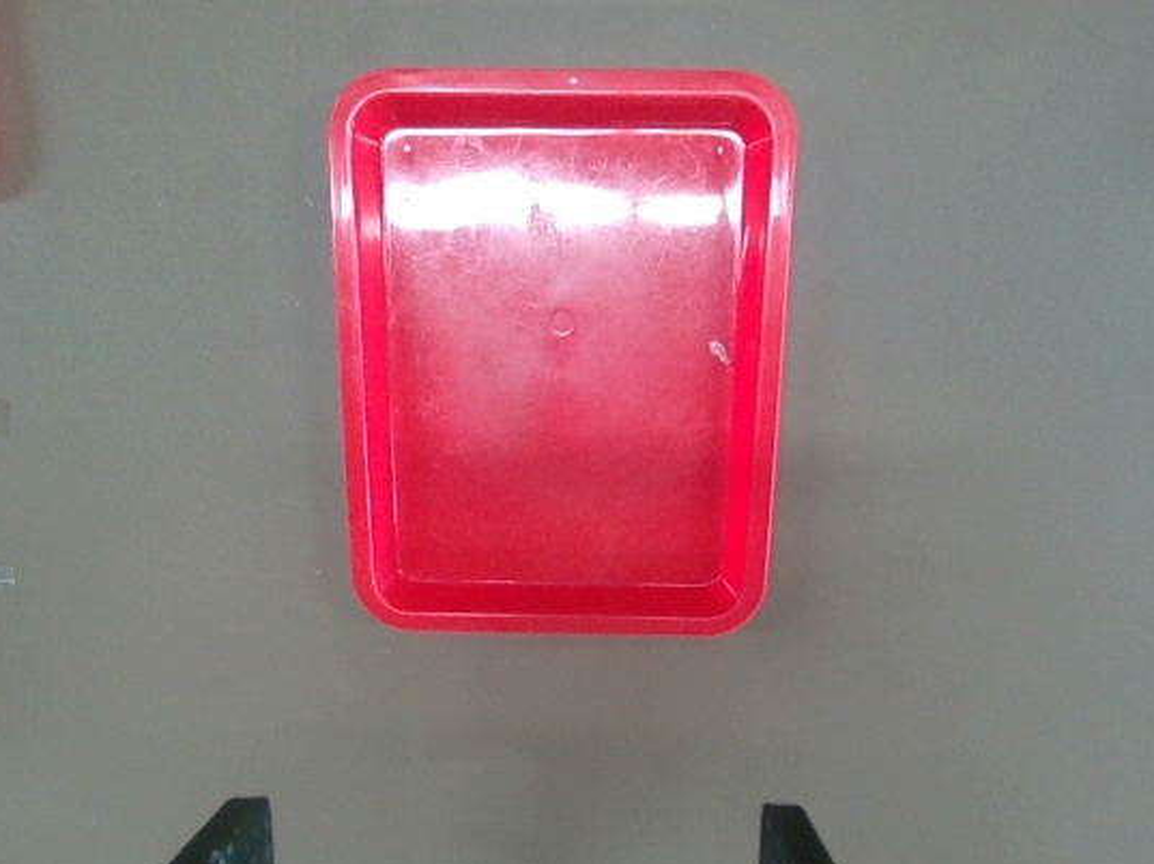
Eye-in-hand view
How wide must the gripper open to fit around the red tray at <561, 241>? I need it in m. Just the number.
0.265
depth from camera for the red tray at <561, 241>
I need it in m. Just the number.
0.508
